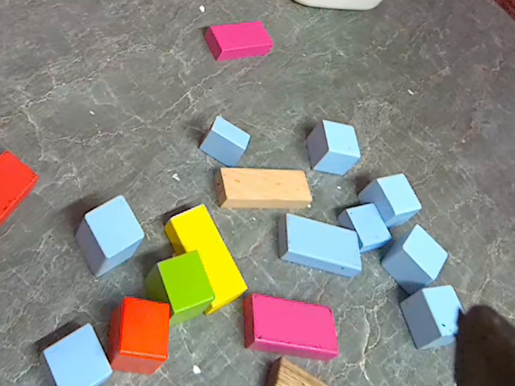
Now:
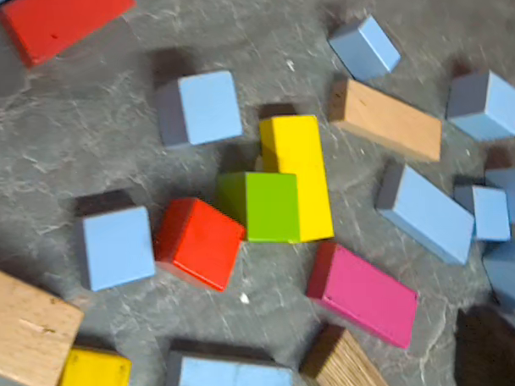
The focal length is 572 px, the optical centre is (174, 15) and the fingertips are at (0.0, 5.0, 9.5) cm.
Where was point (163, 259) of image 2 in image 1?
[114, 356]
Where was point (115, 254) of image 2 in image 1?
[76, 370]
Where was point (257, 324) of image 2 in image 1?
out of view
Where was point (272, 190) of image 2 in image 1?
[182, 268]
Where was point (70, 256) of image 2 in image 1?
out of view
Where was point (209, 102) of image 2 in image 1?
[111, 222]
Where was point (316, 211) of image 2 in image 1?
[225, 272]
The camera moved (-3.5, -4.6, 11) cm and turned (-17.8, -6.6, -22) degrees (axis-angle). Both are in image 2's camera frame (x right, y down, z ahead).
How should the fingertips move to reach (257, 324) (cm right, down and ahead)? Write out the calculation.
In image 1: out of view, so can't triangulate
Depth ≈ 28.9 cm
Right of the camera ≈ 4.2 cm
Down from the camera ≈ 14.7 cm
Offset = (right, down, depth) - fingertips = (4.2, 14.7, 28.9) - (0.0, 5.0, 9.5) = (4.2, 9.7, 19.4) cm
Between the fingers? no
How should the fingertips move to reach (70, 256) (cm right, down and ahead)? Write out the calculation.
In image 1: out of view, so can't triangulate
Depth ≈ 26.0 cm
Right of the camera ≈ -4.7 cm
Down from the camera ≈ 10.3 cm
Offset = (right, down, depth) - fingertips = (-4.7, 10.3, 26.0) - (0.0, 5.0, 9.5) = (-4.7, 5.3, 16.5) cm
Between the fingers? no
